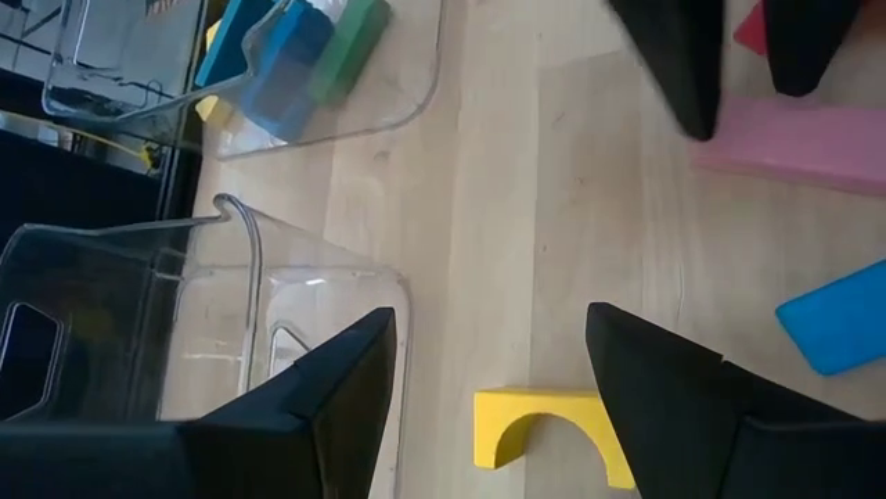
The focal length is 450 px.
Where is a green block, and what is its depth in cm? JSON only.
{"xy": [357, 42], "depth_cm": 28.6}
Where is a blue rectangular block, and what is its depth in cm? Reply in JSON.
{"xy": [832, 319], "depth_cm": 14.3}
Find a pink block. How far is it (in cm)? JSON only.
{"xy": [792, 140], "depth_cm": 16.8}
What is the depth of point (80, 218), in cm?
32.9
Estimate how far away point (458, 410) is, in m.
0.22
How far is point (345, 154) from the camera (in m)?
0.29
